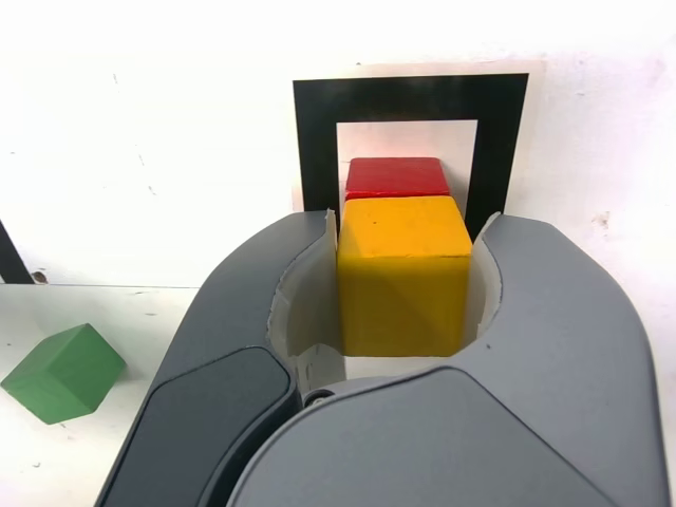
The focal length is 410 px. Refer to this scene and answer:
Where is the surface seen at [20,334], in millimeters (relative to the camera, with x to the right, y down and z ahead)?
(-209, 54, 272)

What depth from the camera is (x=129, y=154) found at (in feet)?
0.653

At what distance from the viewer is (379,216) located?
13.4cm

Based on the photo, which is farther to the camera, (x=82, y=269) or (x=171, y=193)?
(x=82, y=269)

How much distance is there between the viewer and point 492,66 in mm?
167

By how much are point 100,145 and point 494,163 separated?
187 millimetres

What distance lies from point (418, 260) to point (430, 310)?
1.6 centimetres

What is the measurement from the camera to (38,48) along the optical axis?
0.176 m

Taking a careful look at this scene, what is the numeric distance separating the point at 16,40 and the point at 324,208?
152 mm

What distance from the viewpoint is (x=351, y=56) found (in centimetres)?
16.9

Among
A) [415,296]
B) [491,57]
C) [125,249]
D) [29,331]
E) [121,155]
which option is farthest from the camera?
[29,331]

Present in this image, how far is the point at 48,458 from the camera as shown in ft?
1.150

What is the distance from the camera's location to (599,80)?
0.166 meters

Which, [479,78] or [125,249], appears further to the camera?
[125,249]

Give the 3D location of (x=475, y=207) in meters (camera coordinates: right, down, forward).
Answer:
(0.068, -0.023, 0.200)

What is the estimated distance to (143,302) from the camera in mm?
248

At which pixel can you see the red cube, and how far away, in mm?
(396, 176), 161 mm

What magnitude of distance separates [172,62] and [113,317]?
0.162m
